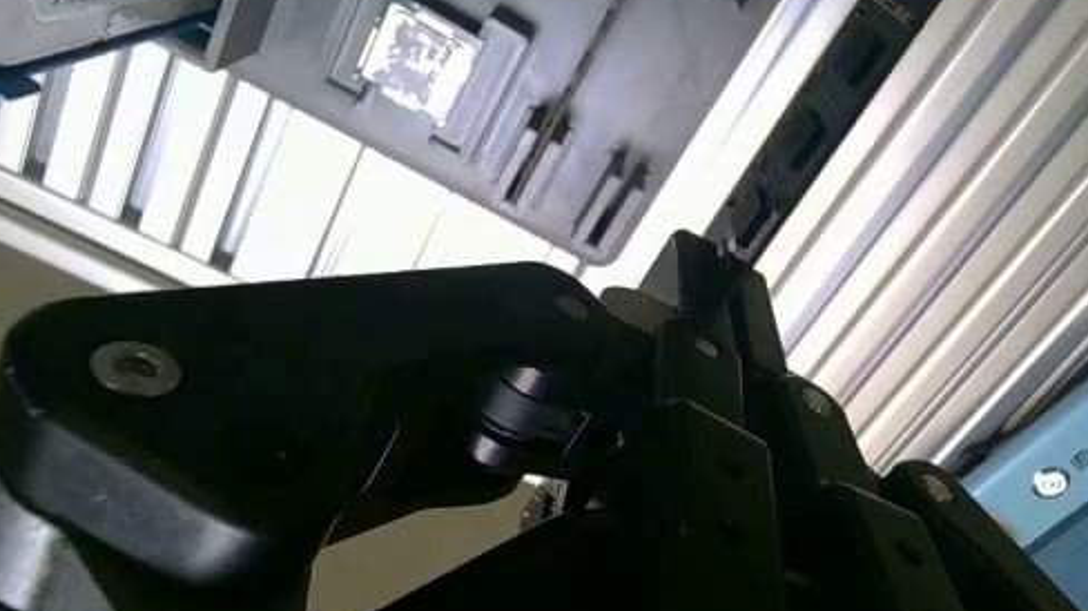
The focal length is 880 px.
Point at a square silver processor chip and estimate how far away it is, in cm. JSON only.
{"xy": [418, 56], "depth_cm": 32.3}
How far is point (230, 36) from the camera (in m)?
0.301
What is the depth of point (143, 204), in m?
0.373
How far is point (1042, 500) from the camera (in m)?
0.407
